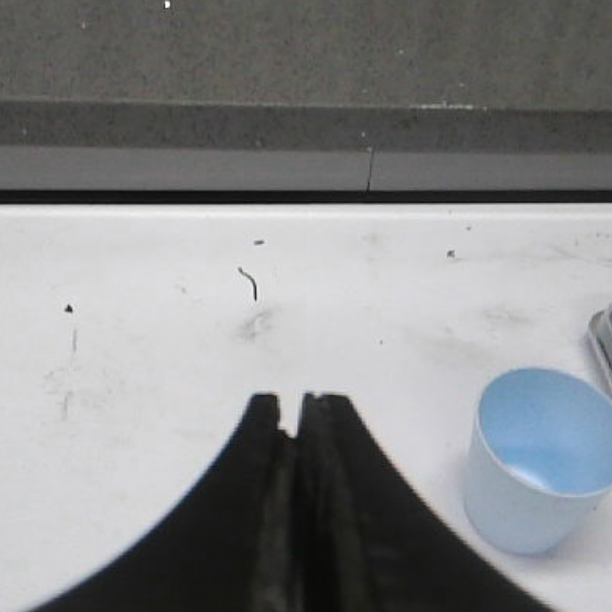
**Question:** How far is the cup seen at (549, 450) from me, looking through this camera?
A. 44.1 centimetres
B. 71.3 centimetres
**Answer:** A

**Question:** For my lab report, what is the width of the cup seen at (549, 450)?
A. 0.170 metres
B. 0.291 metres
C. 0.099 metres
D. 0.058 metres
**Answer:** C

